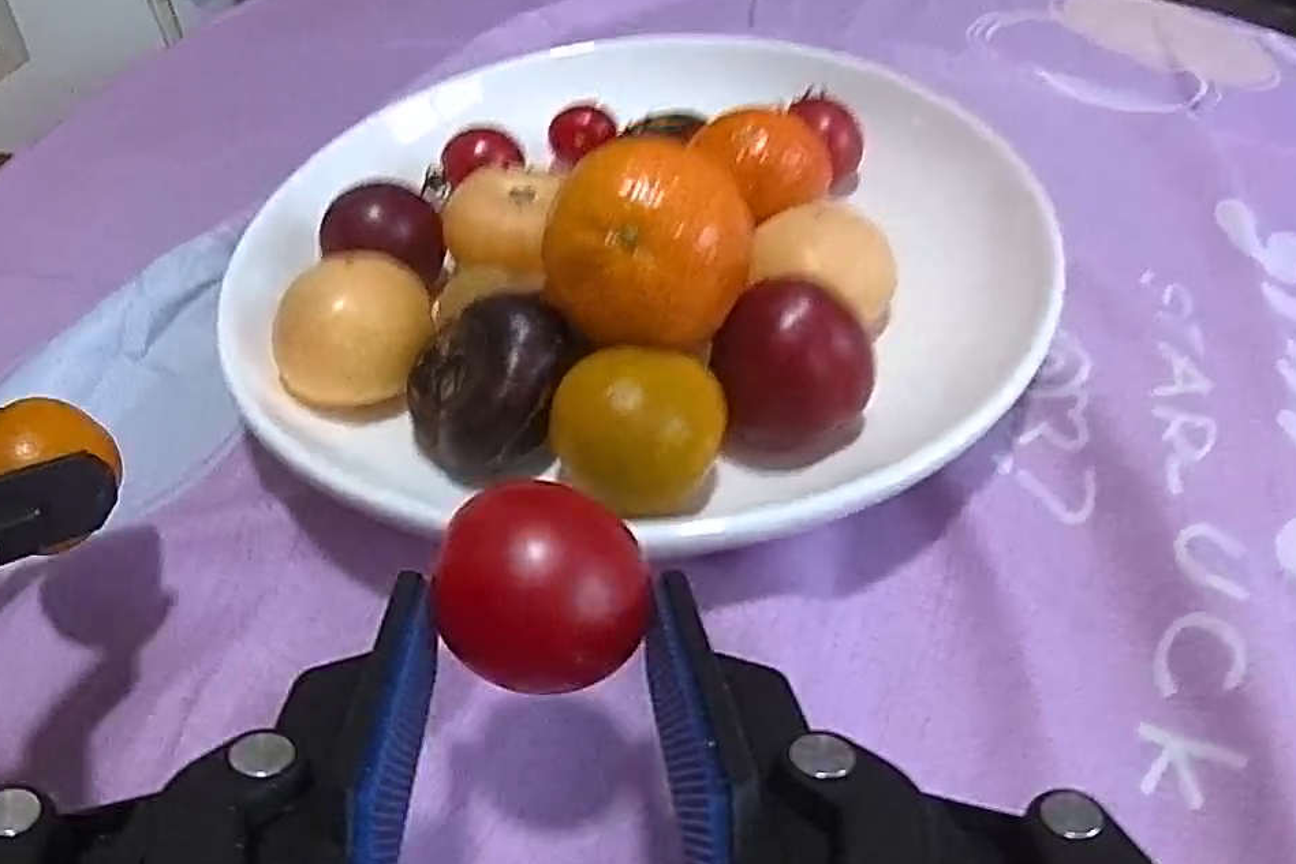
Operator: How wide is the red tomato located at (538, 586), so I know how far to open the claw (inches)? Digits only.
Robot: 1.2
Operator: What does the small orange located at (645, 240) measure across (inches)? Digits only.
Robot: 1.8
Operator: How far into the scene is the small orange located at (645, 240), counting from the camera (inches)? Digits only.
Robot: 6.9
Operator: distance from the red tomato located at (538, 586) to the small orange located at (645, 240) (inches)? Digits only.
Robot: 3.6
Operator: Does the dark brown wrinkled fruit located at (485, 376) or the red tomato located at (538, 586) sit farther from the camera?
Robot: dark brown wrinkled fruit
Operator: Depth reading at the plate (inches)? Digits only.
Robot: 9.3
